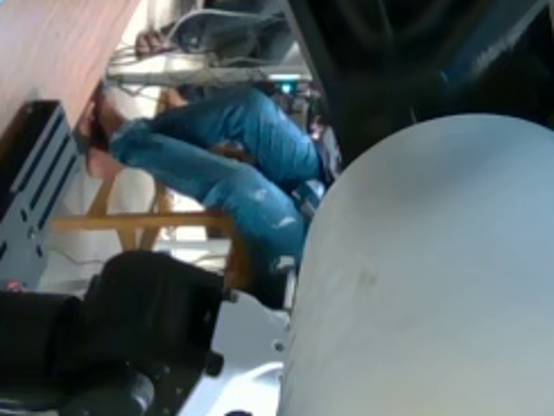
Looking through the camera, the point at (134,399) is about 14.6 in away.
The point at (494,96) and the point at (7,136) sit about 16.9 in from each other.
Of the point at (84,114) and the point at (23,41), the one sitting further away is the point at (84,114).
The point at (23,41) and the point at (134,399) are 11.8 in apart.
